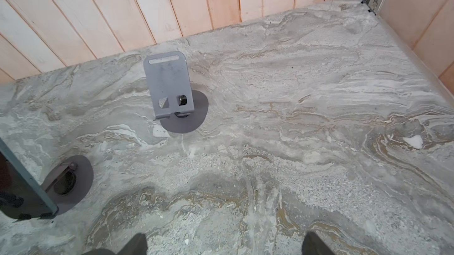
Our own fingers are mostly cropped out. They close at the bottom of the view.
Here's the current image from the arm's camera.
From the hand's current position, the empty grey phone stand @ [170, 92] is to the left.
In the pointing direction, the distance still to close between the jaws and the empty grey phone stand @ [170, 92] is 0.22m.
